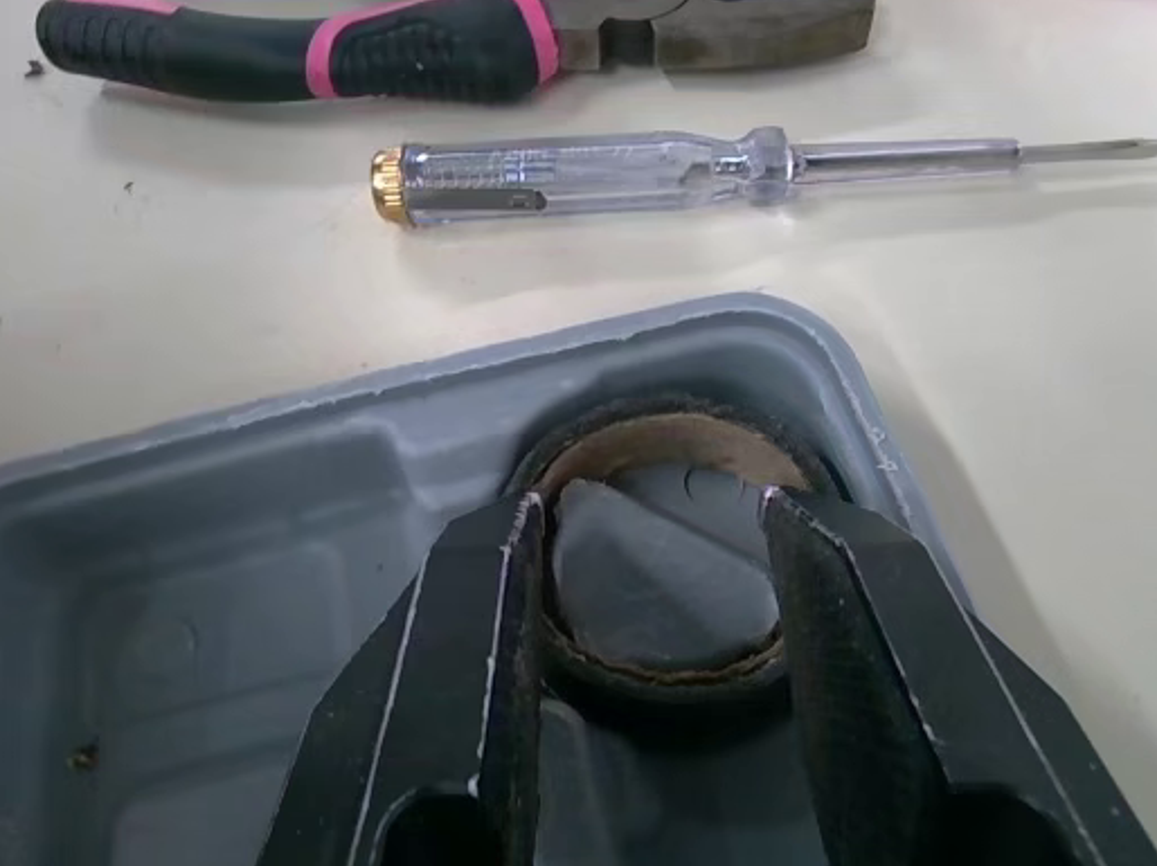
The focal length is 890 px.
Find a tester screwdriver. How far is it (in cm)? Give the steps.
Position in the image: (590, 163)
Opposite edges: (767, 126), (771, 200)
Size in pixels = √((771 − 767)² + (200 − 126)²) = 74 px
True size ≈ 1.3 cm
Depth = focal length × true size ÷ size in pixels = 890 × 1.3 ÷ 74 = 15.6 cm
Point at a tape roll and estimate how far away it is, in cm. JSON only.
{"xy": [669, 439], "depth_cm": 11.0}
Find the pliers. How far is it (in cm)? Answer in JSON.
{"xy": [453, 46], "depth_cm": 14.6}
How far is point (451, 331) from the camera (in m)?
0.137
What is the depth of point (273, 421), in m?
0.109
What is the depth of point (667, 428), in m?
0.109
